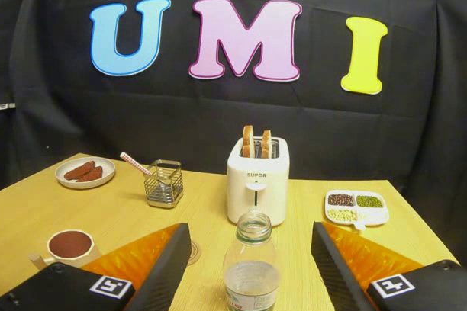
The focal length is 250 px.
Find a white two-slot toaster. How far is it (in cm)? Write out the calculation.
Location: (256, 174)
Edges: (227, 181), (288, 181)
Size in the image = 288 - 227 = 61 px
Physical size ≈ 11.7 cm
Depth = focal length × physical size / size in the image = 250 × 11.7 / 61 = 48.0 cm
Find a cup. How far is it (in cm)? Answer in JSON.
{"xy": [69, 245], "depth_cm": 25.9}
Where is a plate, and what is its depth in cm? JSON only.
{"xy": [80, 161], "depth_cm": 70.4}
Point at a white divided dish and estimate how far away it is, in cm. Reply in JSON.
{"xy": [368, 215], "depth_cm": 50.0}
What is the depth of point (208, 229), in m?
0.466
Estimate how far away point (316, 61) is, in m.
0.768
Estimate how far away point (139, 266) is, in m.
0.086
